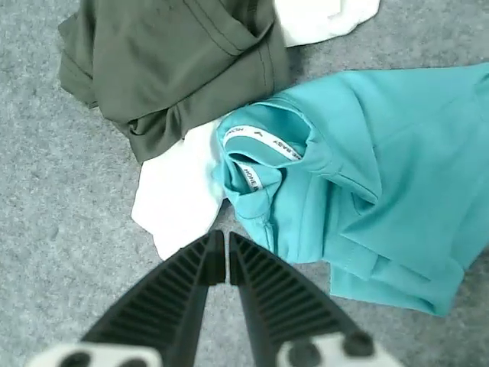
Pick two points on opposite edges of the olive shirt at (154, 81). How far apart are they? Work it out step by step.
Physical size ≈ 16.7 cm
Edges: (60, 81), (288, 81)
Apparent size = 288 − 60 = 228 px
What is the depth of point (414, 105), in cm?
24.5
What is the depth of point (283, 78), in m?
0.233
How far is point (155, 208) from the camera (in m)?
0.248
